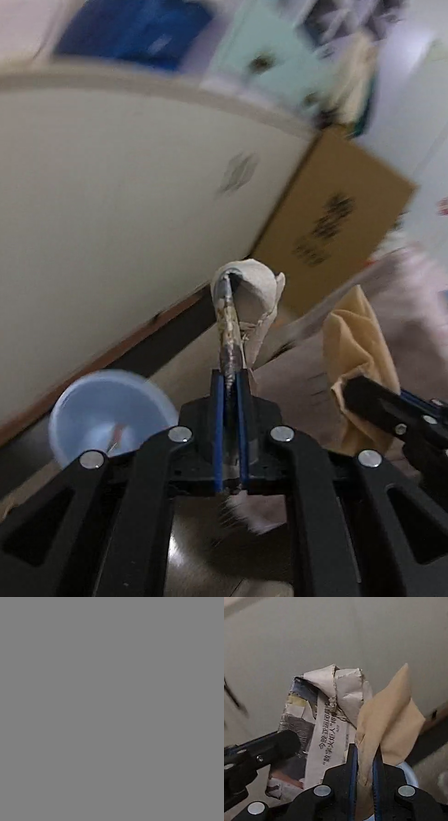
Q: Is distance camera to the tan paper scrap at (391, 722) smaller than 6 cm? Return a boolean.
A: false
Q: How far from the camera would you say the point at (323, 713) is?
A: approximately 19.1 cm
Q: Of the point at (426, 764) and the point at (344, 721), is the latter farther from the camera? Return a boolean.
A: false
